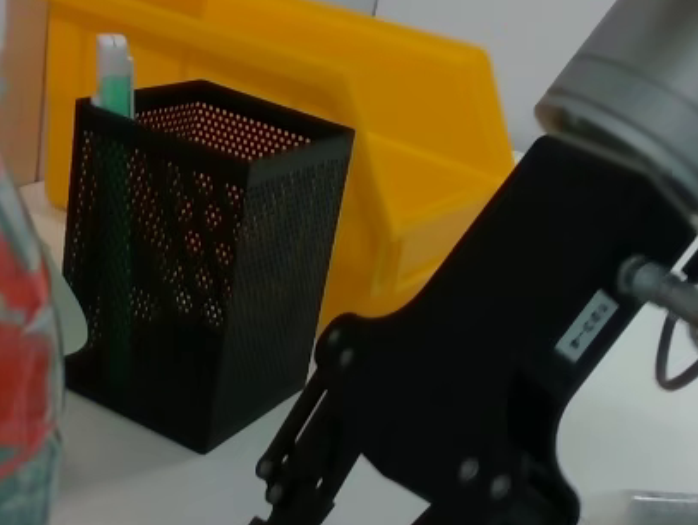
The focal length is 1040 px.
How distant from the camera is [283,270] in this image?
36.8 cm

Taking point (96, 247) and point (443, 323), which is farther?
point (96, 247)

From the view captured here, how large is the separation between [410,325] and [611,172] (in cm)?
5.7

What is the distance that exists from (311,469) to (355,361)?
4.1 cm

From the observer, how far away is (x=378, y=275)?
1.471 ft

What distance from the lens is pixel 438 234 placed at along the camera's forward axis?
19.17 inches

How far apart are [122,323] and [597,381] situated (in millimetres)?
230

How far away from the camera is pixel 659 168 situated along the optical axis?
0.725 feet

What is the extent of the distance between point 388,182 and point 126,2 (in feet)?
0.55

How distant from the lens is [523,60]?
874 millimetres

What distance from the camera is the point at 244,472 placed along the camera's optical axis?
1.186 ft

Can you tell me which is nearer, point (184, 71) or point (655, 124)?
point (655, 124)

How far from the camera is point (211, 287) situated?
344 mm

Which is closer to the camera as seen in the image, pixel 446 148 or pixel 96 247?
pixel 96 247

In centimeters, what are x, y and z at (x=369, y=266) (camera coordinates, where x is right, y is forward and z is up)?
(0.9, 44.7, -0.2)

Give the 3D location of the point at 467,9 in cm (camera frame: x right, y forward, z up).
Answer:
(9.9, 88.0, 21.2)

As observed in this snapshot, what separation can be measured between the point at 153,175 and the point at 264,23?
0.27 m

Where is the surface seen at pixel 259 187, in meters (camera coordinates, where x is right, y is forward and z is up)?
(-0.028, 0.332, 0.024)

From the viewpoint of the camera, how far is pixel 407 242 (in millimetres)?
454

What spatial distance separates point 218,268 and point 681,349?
0.29 meters

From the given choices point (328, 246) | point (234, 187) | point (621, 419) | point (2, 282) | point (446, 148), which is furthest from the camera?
point (446, 148)

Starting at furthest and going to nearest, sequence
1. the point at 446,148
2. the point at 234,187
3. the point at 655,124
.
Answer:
the point at 446,148, the point at 234,187, the point at 655,124

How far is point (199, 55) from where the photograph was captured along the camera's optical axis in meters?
0.47
